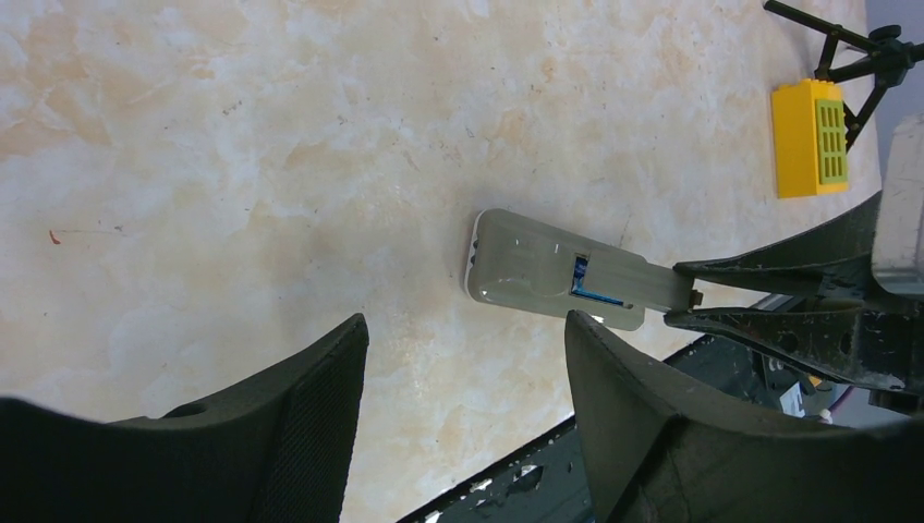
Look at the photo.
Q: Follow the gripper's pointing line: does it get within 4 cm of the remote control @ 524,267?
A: No
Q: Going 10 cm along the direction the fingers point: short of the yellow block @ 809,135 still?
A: Yes
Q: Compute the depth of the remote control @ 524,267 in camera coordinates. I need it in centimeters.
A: 24.2 cm
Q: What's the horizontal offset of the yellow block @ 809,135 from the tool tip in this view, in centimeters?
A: 29.3 cm to the right
